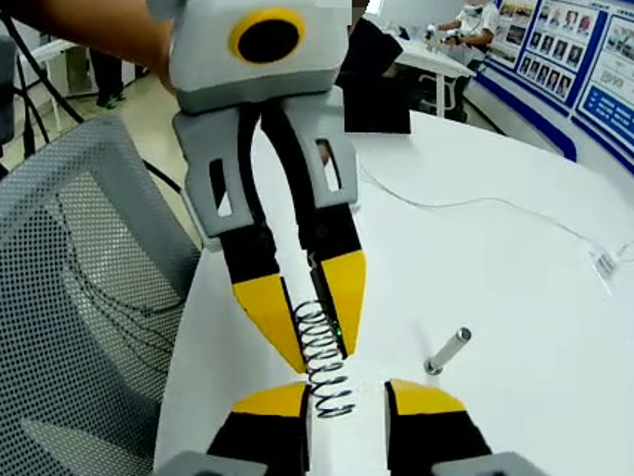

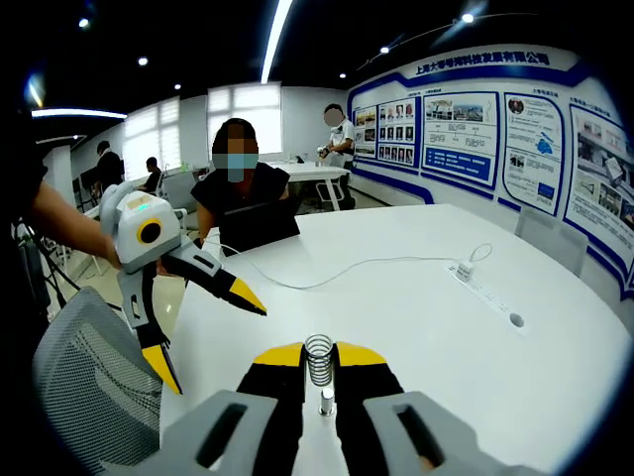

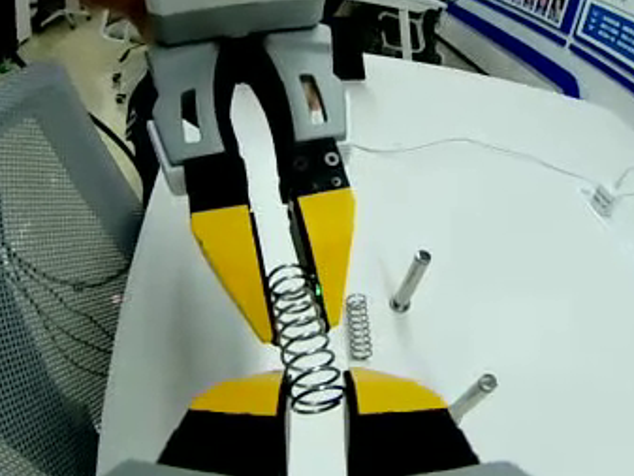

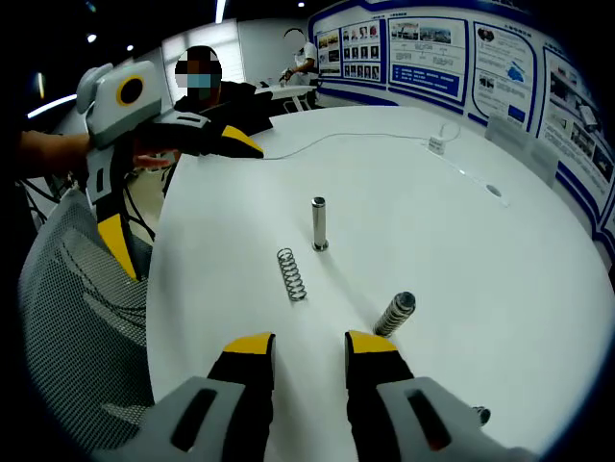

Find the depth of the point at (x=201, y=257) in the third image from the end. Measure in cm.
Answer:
20.7 centimeters
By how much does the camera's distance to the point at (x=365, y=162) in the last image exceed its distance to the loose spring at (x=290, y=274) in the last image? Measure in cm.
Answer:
16.3 centimeters
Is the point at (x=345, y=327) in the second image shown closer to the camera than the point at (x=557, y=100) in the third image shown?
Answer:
yes
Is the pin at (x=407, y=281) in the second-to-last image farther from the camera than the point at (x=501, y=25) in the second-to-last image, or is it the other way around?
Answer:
the point at (x=501, y=25) in the second-to-last image
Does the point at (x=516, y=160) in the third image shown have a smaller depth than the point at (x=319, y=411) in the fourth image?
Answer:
no
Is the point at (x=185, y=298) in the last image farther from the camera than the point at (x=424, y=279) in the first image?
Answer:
no
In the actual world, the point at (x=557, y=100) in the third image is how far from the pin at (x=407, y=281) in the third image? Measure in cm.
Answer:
89.4 centimeters
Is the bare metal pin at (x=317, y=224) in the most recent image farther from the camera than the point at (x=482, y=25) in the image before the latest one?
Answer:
no
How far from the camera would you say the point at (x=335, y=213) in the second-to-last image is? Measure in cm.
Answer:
14.0 centimeters
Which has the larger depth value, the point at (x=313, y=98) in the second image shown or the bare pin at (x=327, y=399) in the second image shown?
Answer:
the point at (x=313, y=98) in the second image shown
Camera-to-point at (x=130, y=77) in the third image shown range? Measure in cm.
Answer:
218.3 centimeters
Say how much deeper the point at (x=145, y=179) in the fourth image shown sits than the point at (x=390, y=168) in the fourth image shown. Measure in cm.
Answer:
208.5 centimeters
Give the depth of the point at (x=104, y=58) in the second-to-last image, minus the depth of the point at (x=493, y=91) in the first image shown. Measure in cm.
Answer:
-86.3 centimeters
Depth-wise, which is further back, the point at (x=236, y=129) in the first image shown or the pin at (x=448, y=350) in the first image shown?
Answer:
the pin at (x=448, y=350) in the first image shown
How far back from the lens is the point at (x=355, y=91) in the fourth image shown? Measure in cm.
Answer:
276.6 centimeters
